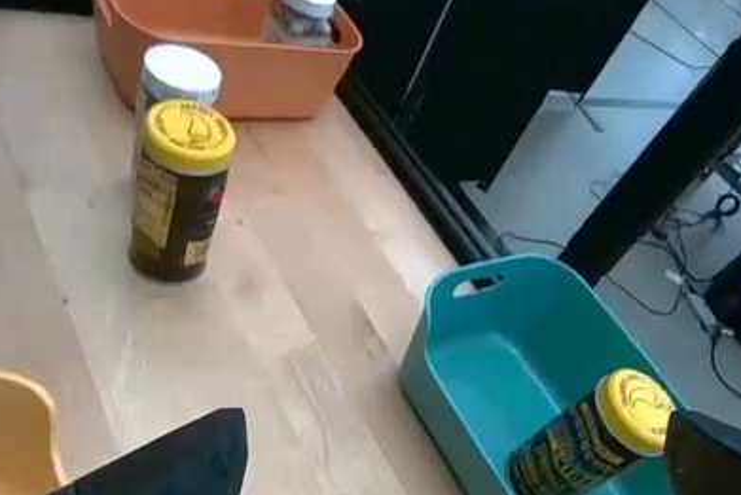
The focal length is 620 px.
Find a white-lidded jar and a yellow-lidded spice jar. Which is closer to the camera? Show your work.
White-lidded jar: pixel (300, 16), depth ~ 48.5 cm
Yellow-lidded spice jar: pixel (190, 131), depth ~ 33.1 cm
Comparison: 33.1 < 48.5
Closer to the camera: yellow-lidded spice jar
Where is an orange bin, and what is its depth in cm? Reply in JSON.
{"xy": [201, 16], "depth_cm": 56.1}
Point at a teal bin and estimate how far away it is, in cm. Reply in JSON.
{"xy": [518, 344], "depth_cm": 47.4}
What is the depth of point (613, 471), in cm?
34.6
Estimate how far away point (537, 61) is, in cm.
178.8
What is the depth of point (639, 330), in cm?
205.7
